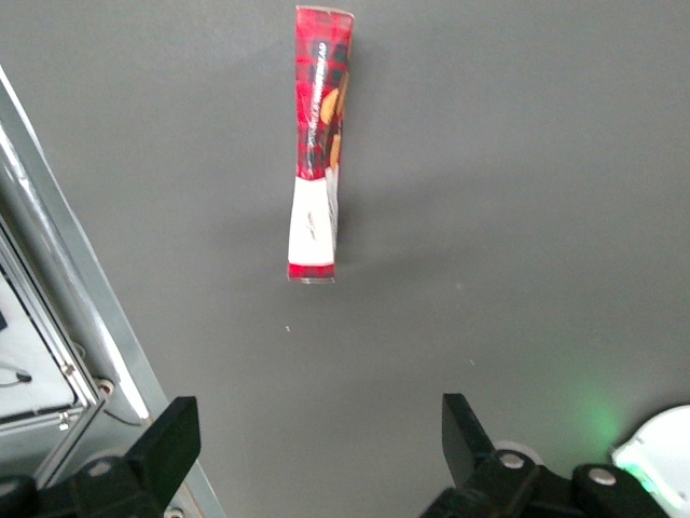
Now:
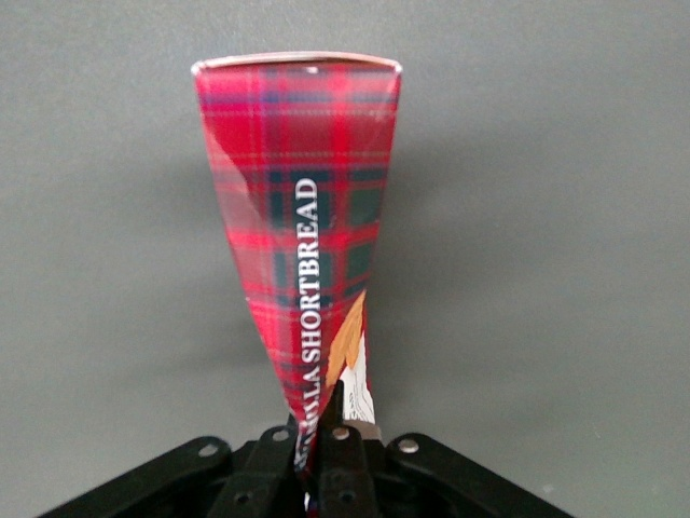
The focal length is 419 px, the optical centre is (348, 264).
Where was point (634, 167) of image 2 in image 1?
[481, 79]
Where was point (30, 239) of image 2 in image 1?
[178, 115]
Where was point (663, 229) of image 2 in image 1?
[503, 115]
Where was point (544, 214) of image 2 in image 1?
[437, 105]
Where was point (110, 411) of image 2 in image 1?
[208, 220]
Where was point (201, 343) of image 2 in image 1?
[258, 178]
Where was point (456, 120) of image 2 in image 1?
[387, 54]
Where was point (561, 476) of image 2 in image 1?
[466, 278]
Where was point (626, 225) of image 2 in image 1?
[482, 112]
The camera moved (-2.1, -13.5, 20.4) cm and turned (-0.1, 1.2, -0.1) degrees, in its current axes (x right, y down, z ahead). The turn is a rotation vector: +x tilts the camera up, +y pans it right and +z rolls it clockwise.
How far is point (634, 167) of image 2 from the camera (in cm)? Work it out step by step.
Same point in image 1: (481, 79)
Lens distortion: small
Corrected for the turn = (481, 79) rotated by (0.1, -1.2, 0.1) degrees = (472, 80)
Parallax in x = 472 - 634 = -162 px
Pixels from centre = 472 - 348 = 124 px
Depth = (focal length · move right - pixels from centre · move ahead) / parallax = (419 · (-2.1) - 124 · 20.4) / (-162) = (-879.9 - 2529.6) / (-162) = -3409.5 / (-162) = 21.0 cm
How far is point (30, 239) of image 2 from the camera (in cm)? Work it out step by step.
Same point in image 1: (178, 115)
Lens distortion: small
Corrected for the turn = (178, 115) rotated by (0.1, -1.2, 0.1) degrees = (168, 113)
Parallax in x = 168 - 30 = 138 px
Pixels from centre = 168 - 348 = -180 px
Depth = (focal length · move right - pixels from centre · move ahead) / parallax = (419 · (-2.1) - (-180) · 20.4) / 138 = (-879.9 - (-3672)) / 138 = 2792.1 / 138 = 20.2 cm
